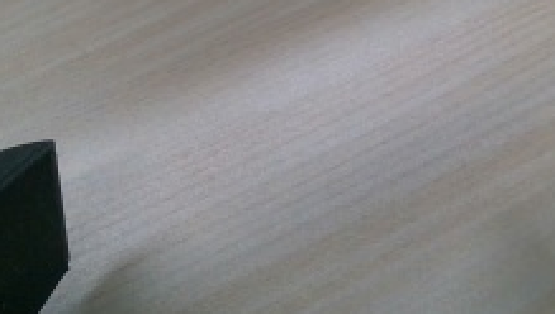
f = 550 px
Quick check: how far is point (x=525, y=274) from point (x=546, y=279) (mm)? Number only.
5

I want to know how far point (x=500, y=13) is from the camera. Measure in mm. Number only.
182

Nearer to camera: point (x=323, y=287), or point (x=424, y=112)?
point (x=323, y=287)

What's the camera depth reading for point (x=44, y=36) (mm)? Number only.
184

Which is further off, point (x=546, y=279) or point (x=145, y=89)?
point (x=145, y=89)

